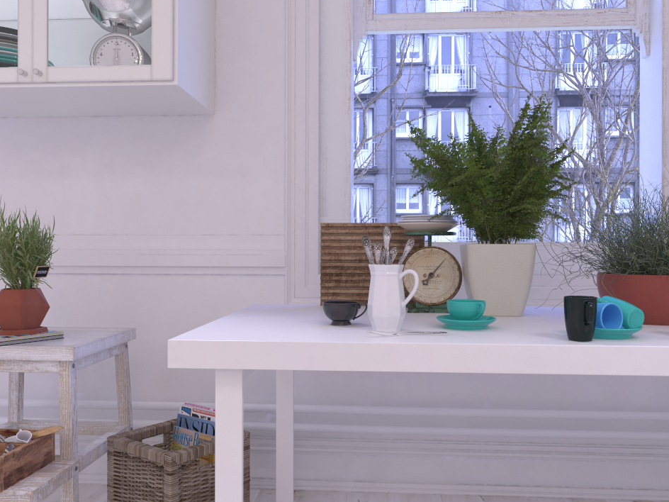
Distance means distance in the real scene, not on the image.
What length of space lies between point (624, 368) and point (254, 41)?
1593mm

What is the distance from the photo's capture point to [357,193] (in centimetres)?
544

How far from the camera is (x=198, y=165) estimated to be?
214 centimetres

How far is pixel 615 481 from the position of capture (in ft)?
6.57

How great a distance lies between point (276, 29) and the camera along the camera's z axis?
6.94 ft

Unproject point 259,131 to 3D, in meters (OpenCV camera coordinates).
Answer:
(-0.25, -0.40, 2.12)

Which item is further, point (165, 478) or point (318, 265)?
point (318, 265)

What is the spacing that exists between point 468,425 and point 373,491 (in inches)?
14.8

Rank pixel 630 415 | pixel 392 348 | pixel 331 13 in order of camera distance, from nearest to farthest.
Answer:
pixel 392 348 → pixel 630 415 → pixel 331 13

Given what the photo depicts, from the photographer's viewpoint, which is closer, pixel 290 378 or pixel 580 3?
pixel 290 378

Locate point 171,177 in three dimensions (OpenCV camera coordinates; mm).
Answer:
(-556, -250, 2144)

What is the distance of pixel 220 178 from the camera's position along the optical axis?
6.99ft

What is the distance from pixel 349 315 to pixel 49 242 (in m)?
0.93

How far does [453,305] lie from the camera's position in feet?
4.14

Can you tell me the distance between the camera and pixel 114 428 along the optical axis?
188cm

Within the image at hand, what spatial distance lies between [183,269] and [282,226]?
1.20 ft

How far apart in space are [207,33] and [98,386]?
1.24 metres

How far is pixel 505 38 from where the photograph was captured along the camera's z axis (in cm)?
534

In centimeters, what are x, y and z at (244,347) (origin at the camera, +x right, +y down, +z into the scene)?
(-16, 17, 110)

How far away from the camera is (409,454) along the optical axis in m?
2.07

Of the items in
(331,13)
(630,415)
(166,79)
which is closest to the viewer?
(166,79)

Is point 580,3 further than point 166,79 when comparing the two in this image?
Yes

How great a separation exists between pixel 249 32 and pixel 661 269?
1.49m
